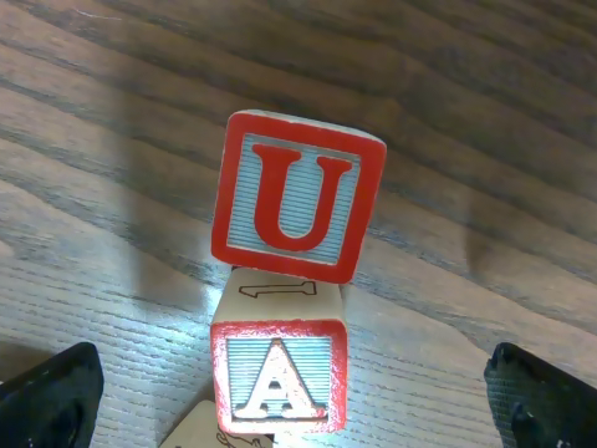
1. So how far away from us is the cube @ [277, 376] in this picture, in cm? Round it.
9 centimeters
